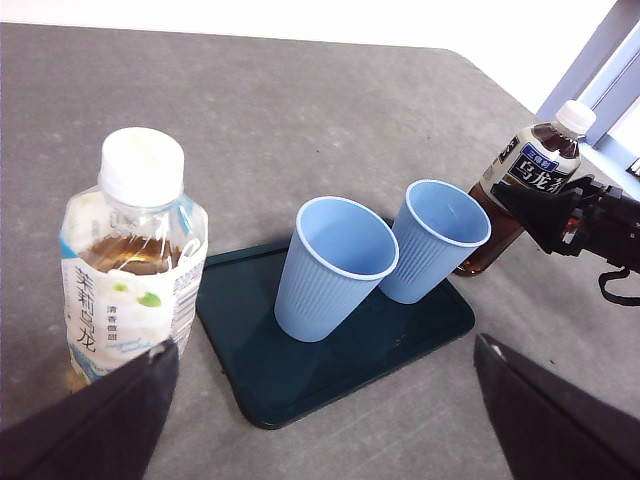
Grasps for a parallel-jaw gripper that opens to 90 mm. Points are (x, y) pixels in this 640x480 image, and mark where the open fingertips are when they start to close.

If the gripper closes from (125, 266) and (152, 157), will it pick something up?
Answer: Yes

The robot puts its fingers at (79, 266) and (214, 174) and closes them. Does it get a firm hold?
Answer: Yes

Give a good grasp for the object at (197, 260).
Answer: [[58, 248], [224, 184]]

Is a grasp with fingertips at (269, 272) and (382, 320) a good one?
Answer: No

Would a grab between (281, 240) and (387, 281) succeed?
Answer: Yes

